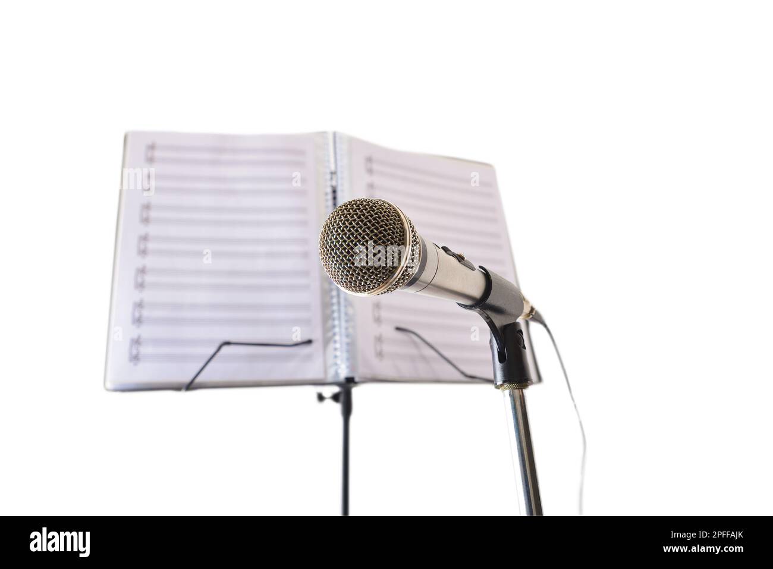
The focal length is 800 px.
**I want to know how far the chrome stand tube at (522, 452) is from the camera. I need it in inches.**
20.7 inches

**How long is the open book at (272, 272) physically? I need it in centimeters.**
41.3 centimeters

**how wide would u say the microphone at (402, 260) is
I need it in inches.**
1.7 inches

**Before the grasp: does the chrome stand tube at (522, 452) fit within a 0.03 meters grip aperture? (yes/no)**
yes

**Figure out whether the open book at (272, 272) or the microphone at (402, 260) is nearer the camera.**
the microphone

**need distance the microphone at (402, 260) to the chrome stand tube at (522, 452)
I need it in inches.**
6.4 inches

